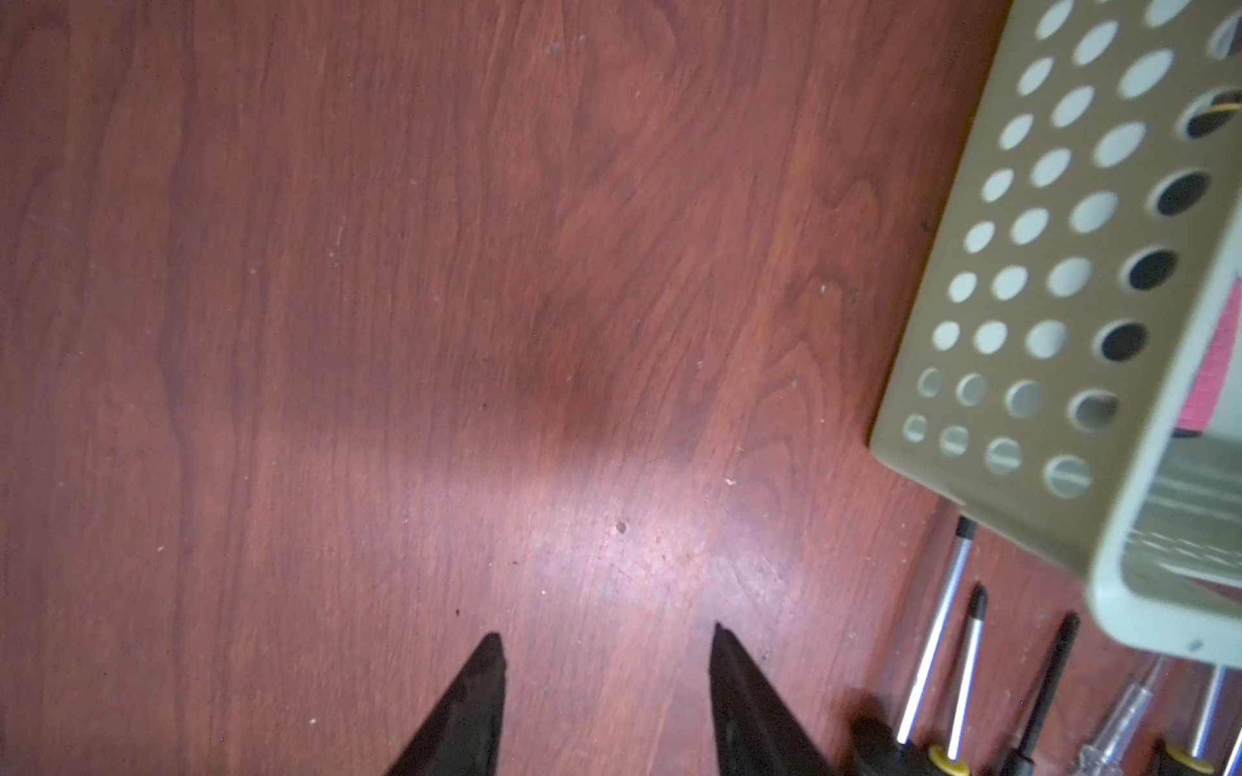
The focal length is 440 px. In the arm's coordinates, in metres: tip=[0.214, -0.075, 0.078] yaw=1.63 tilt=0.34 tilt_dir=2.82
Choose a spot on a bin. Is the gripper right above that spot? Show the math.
Bin: pixel (1050, 284)
Where the gripper would land: (590, 510)
Offset right in the image ~ 0.115 m
Offset up in the image ~ 0.072 m
Image right, in the arm's axes = (cos(yaw), sin(yaw)) = (cos(1.63), sin(1.63)) = (-0.059, 0.998)
Image up, in the arm's axes = (-sin(yaw), cos(yaw)) = (-0.998, -0.059)
Move = offset right * image right + offset up * image up = 0.115 * (-0.059, 0.998) + 0.072 * (-0.998, -0.059) = (-0.079, 0.111) m
Goal = tip + move = (0.214, -0.075) + (-0.079, 0.111) = (0.135, 0.036) m
Length of the move = sqrt((-0.079)**2 + 0.111**2) = 0.136 m
Lined up (within 0.02 m)? 0.136 >= 0.02, so no
